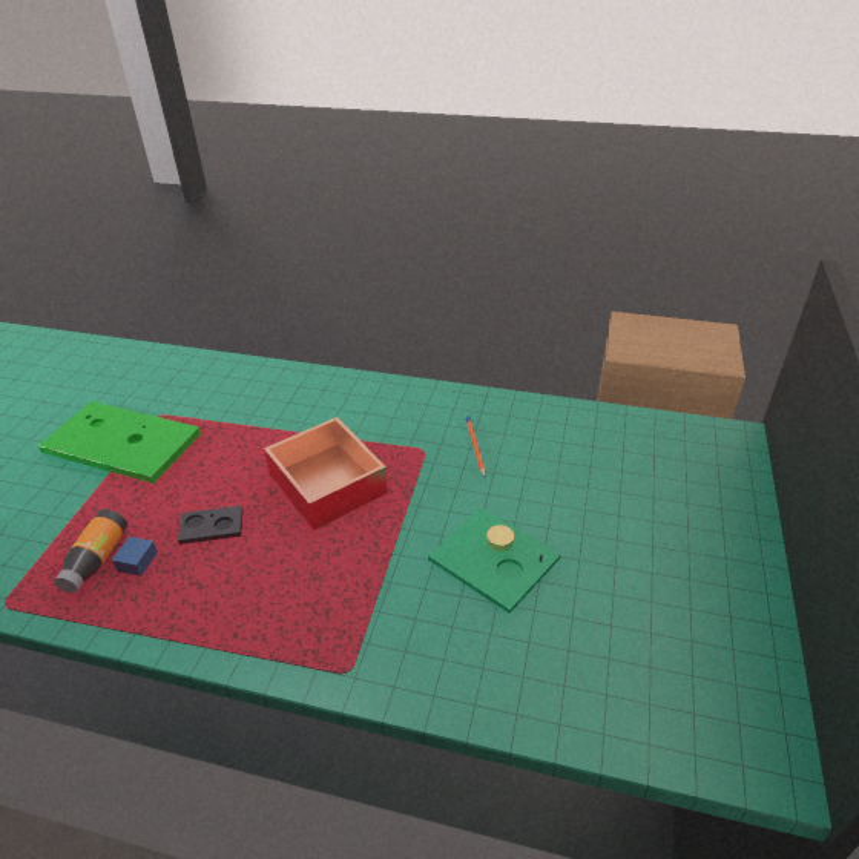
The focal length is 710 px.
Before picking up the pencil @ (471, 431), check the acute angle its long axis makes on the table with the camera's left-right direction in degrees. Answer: about 82°
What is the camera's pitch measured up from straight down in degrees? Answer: about 50°
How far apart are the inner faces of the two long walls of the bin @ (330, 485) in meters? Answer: about 0.11 m
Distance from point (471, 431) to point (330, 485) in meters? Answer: about 0.24 m
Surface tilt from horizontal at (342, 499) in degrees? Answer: about 90°
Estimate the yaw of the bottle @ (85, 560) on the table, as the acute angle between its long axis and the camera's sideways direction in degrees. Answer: about 80°
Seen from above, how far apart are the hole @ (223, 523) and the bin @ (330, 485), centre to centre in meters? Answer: about 0.16 m
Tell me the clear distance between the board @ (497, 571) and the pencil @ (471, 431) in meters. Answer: about 0.07 m
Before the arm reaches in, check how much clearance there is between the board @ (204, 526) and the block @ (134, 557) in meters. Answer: about 0.03 m
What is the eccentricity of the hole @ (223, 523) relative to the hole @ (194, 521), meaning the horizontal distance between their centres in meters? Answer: about 0.04 m
